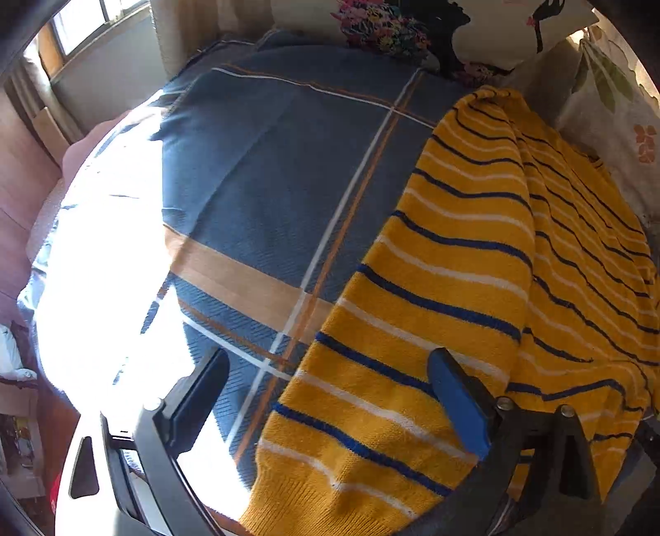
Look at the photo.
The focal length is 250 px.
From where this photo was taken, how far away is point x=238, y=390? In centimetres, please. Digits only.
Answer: 11.8
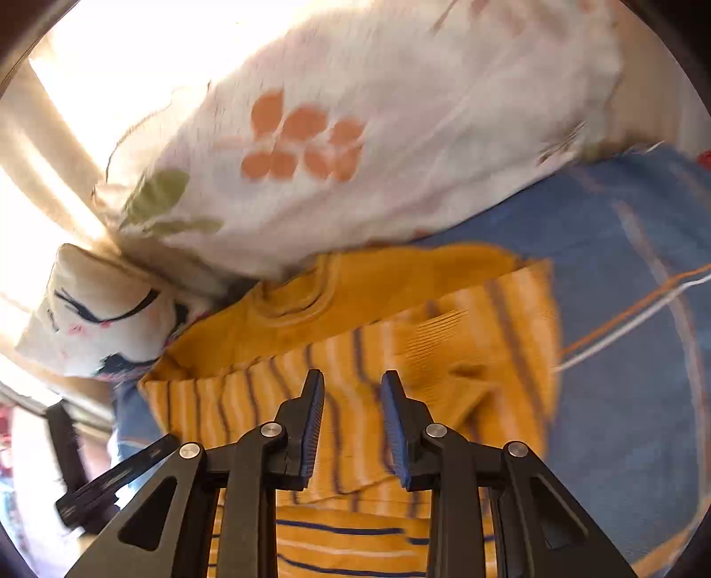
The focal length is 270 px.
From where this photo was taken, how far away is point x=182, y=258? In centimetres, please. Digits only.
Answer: 25.2
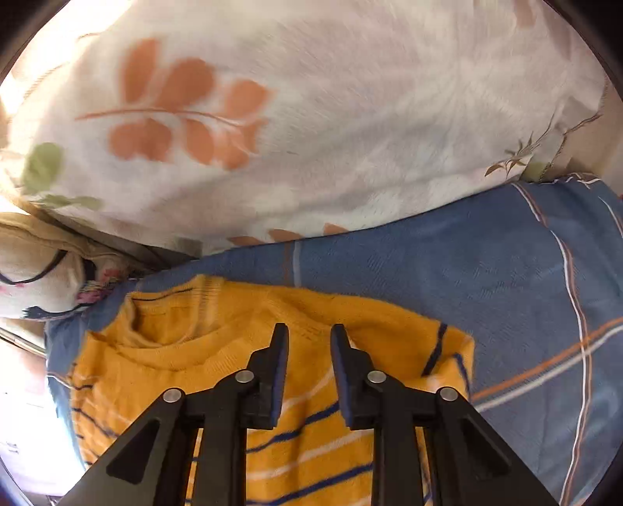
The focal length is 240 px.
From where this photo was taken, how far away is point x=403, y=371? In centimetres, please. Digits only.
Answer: 12.8
